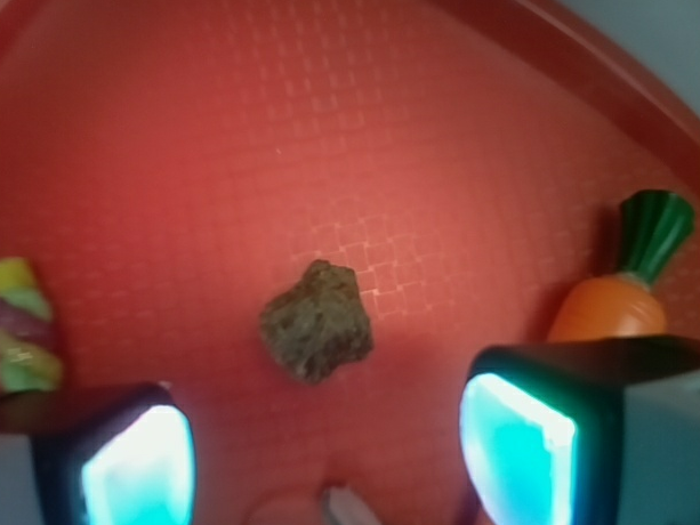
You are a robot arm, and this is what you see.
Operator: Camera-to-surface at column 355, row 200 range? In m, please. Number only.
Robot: 0.132
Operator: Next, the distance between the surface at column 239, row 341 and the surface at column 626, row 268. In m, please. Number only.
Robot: 0.126
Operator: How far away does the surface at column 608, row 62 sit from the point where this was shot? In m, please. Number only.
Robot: 0.133
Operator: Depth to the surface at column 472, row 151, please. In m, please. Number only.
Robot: 0.138
